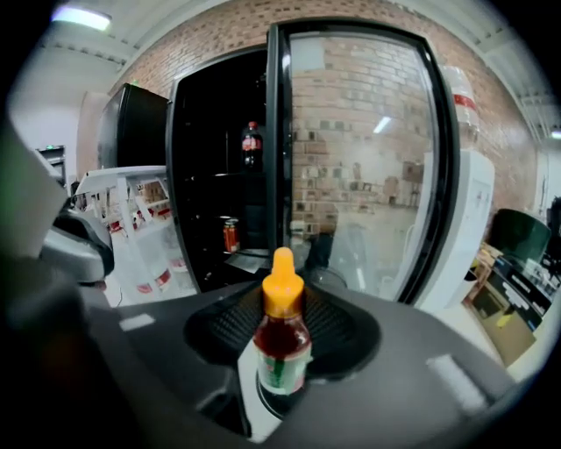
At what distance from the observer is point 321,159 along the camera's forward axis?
0.61m

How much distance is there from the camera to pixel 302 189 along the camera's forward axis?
2.200 ft

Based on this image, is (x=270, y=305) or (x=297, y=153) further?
(x=297, y=153)

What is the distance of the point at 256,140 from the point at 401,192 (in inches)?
30.63

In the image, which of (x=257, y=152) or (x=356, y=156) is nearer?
(x=257, y=152)

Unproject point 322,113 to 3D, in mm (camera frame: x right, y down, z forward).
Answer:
(200, -531, 538)

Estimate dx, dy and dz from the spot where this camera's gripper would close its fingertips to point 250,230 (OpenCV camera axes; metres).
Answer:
(-0.160, -0.001, 0.584)

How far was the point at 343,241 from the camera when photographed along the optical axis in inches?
22.38

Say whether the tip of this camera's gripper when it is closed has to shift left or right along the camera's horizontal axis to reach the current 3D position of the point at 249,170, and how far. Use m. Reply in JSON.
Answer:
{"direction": "left", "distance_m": 0.091}

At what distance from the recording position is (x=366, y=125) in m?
0.52

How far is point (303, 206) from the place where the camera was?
696 mm

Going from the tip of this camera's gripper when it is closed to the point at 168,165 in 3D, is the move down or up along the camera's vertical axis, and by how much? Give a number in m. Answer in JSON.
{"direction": "up", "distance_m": 0.226}

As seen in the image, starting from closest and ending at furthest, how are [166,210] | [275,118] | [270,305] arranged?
[270,305] < [275,118] < [166,210]

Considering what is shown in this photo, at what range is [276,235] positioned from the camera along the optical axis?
25.7 cm

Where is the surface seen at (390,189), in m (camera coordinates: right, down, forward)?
(0.590, -0.166, 0.591)

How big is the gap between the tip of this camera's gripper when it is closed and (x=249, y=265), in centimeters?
54.7

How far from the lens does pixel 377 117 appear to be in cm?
48.9

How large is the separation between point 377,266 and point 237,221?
2.880ft

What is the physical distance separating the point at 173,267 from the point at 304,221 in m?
0.83

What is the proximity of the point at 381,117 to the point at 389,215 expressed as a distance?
53.3 centimetres

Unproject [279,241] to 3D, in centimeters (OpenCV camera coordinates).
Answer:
(-0.5, 4.3, 26.6)

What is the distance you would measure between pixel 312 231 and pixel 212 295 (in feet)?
2.29

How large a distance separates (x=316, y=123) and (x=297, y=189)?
35.4 centimetres

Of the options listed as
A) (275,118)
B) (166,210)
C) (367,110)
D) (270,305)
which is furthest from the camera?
(166,210)

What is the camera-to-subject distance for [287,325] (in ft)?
0.29

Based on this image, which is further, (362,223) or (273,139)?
(362,223)

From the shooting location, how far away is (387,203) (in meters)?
0.62
